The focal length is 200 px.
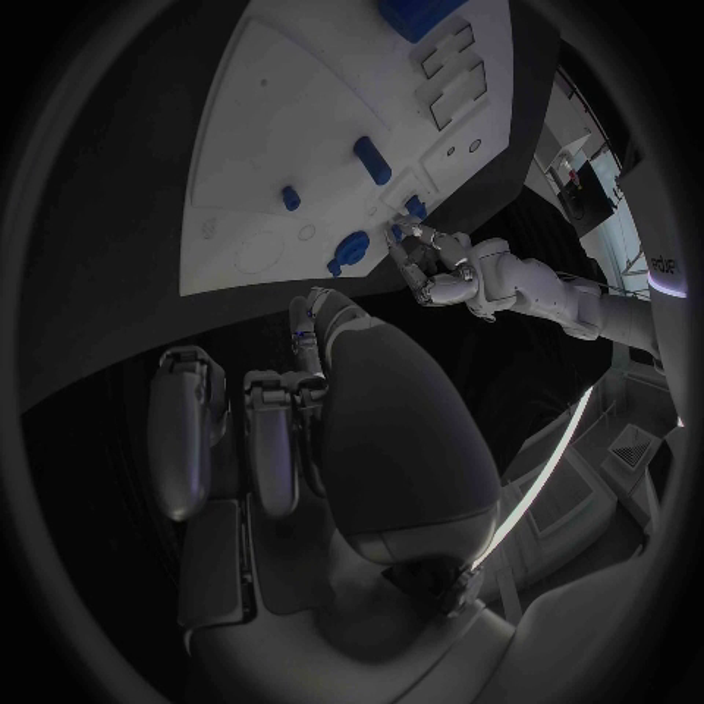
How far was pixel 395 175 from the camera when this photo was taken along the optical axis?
203mm

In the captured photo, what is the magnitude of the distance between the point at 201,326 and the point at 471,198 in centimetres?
58.0

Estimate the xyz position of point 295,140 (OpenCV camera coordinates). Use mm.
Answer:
(-37, -120, 106)

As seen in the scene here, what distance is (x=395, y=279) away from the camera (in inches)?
24.97

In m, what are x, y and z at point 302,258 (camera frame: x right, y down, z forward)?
(-0.063, -0.106, 0.263)

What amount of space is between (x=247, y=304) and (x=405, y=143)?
27.9 centimetres

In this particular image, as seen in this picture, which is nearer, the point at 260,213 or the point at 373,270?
the point at 260,213

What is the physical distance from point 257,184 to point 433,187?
0.264m

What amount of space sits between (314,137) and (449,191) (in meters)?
0.290

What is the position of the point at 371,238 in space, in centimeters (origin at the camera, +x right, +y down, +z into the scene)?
(4.3, -15.7, 31.7)

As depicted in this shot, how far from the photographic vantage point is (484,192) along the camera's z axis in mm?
352

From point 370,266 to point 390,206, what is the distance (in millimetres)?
171

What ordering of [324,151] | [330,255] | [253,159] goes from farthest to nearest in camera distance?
[330,255]
[324,151]
[253,159]

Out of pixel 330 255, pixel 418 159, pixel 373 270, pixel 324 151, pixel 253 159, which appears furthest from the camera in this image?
pixel 373 270

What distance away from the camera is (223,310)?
0.253 meters

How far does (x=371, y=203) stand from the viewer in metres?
0.233

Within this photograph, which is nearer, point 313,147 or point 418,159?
point 313,147

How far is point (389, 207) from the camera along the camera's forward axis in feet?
0.852

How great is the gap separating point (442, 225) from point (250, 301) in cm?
45.5

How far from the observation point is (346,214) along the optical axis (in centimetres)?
22.9

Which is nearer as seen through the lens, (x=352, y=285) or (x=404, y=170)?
(x=404, y=170)

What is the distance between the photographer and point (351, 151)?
0.449 ft

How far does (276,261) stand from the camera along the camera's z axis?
235mm
